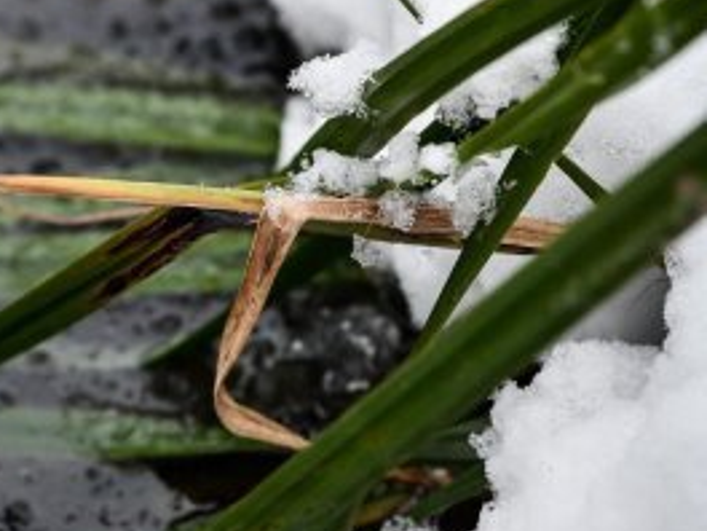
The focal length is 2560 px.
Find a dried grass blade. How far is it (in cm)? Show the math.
Location: (247, 317)
Endpoints: (242, 435), (271, 199)
Size in pixels = sqrt((271 - 242)^2 + (435 - 199)^2) = 238 px
Actual size ≈ 5.8 cm
Distance from the camera = focal length * actual size / size in pixels = 2560 * 5.8 / 238 = 62.4 cm
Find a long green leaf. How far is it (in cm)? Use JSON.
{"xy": [49, 307], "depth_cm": 66.6}
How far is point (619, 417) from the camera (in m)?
0.624
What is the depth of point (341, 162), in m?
0.618
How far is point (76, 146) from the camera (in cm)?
79.1
